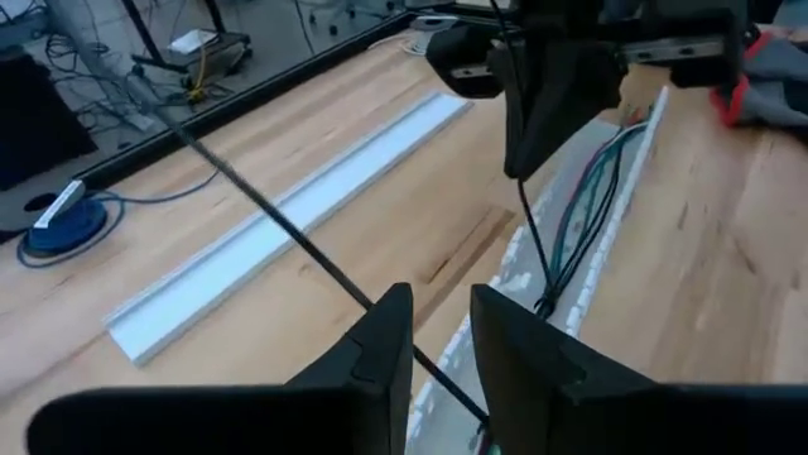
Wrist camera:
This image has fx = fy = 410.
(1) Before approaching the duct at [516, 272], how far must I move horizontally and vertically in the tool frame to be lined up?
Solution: 0.066 m right, 0.070 m down
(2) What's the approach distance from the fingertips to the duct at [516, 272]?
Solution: about 0.164 m
